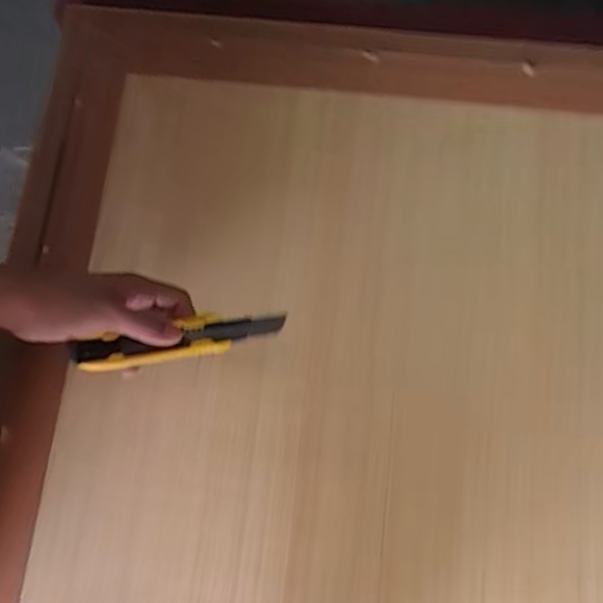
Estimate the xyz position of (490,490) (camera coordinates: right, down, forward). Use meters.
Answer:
(0.174, 0.173, 0.541)

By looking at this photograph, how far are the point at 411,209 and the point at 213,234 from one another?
0.694 feet

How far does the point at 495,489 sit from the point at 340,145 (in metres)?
0.367

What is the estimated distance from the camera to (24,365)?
0.551m

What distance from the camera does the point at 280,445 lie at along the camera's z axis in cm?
54.2

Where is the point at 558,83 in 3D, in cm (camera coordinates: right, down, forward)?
(26.8, -22.8, 61.0)

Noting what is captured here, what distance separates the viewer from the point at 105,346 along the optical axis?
1.599ft

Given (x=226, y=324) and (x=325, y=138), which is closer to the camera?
(x=226, y=324)

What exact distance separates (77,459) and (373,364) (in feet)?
0.889

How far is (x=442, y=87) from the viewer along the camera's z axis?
61.9cm

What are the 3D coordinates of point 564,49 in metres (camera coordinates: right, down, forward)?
(0.277, -0.266, 0.618)

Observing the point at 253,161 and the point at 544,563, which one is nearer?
the point at 544,563

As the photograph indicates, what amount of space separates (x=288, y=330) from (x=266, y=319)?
0.066 m

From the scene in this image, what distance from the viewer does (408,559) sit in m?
0.529

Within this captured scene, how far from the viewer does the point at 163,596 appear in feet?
1.666

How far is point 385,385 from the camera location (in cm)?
54.1

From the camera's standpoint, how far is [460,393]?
538 millimetres

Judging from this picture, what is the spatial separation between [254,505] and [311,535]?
5.7 cm

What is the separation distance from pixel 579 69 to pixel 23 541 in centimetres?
71.4

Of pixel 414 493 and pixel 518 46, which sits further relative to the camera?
pixel 518 46

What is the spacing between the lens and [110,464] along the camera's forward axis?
0.526 m
